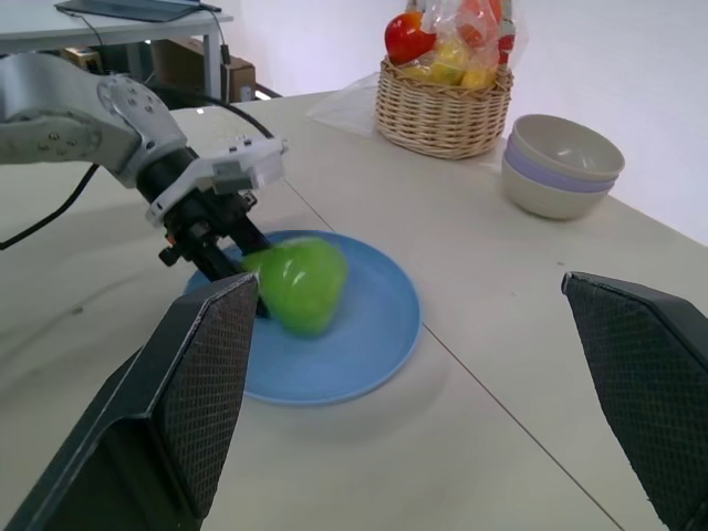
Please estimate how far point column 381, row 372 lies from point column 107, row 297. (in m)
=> Estimated: 0.242 meters.
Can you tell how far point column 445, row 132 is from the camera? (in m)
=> About 0.618 meters from the camera.
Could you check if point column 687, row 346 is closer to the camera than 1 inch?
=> No.
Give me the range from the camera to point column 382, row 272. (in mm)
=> Depth: 406 millimeters.
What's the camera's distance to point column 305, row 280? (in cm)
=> 33.8 centimeters from the camera.
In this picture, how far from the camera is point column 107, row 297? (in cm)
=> I'd say 37.3 centimeters.
